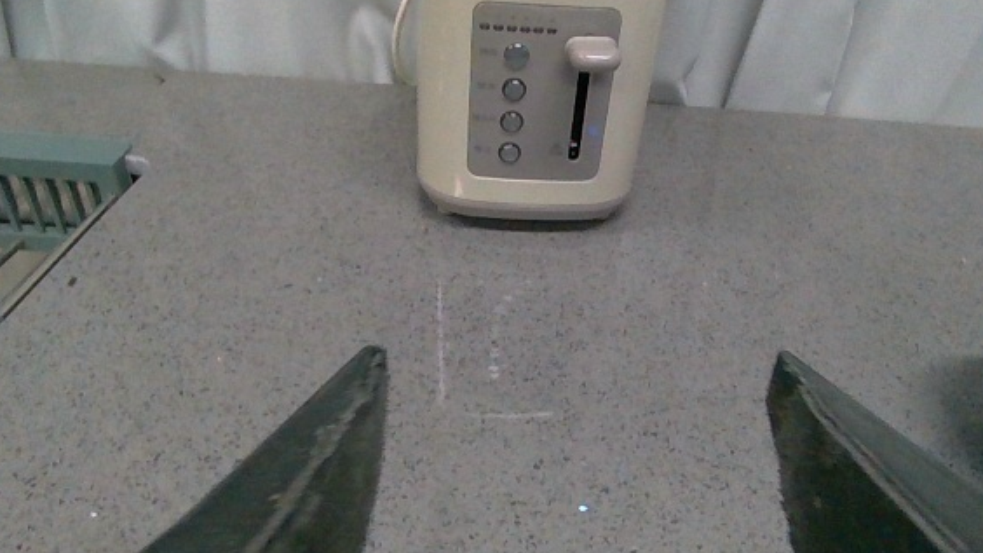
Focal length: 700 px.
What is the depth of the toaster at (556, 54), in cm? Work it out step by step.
True size: about 14.2 cm
Endpoints: (418, 50), (652, 58)
Apparent size = sqrt((652 - 418)^2 + (58 - 50)^2) = 234 px
Distance from the camera = focal length * true size / apparent size = 700 * 14.2 / 234 = 42.5 cm
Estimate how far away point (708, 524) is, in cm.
29.8
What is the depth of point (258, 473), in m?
0.072
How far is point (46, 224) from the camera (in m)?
0.577
